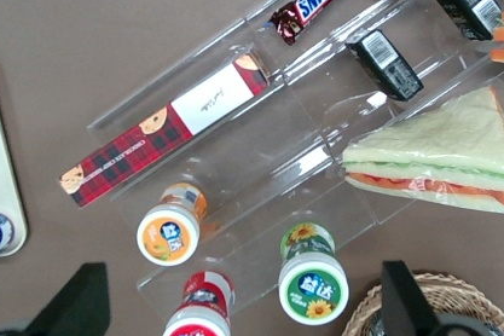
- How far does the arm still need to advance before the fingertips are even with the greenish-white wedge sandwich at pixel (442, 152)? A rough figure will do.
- 20 cm
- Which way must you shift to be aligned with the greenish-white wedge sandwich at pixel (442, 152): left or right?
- right
